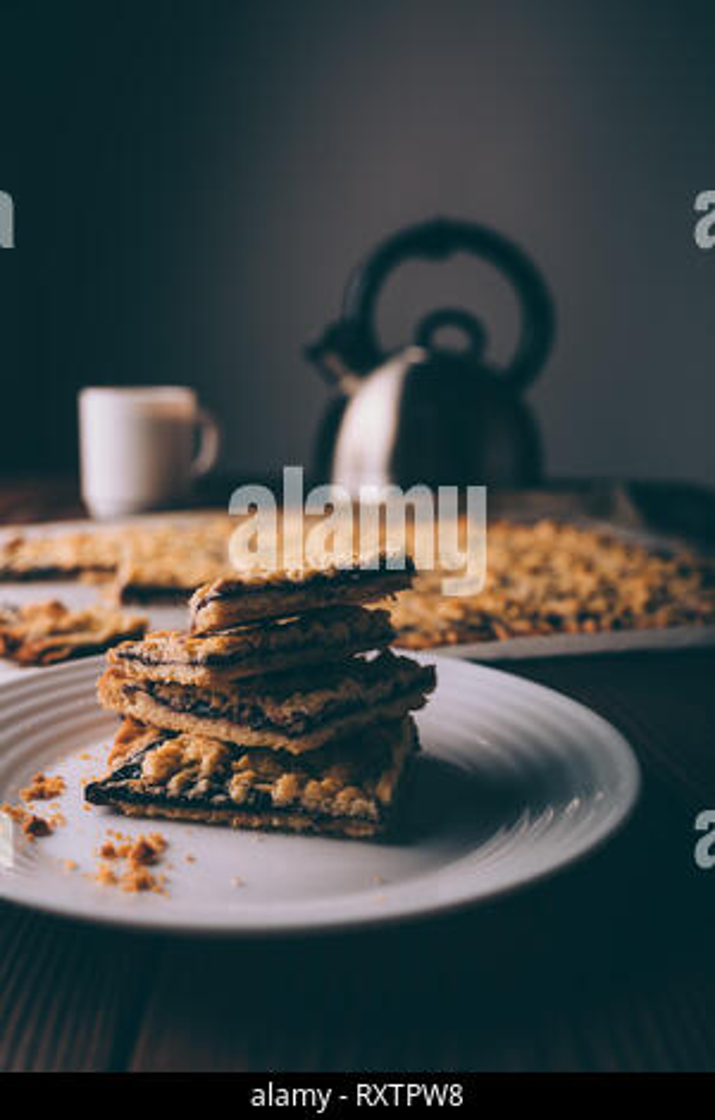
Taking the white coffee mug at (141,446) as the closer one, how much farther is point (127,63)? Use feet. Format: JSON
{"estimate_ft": 1.1}
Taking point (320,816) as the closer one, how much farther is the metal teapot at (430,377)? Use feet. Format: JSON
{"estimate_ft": 1.9}
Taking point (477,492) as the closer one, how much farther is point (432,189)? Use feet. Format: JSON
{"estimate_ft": 1.4}
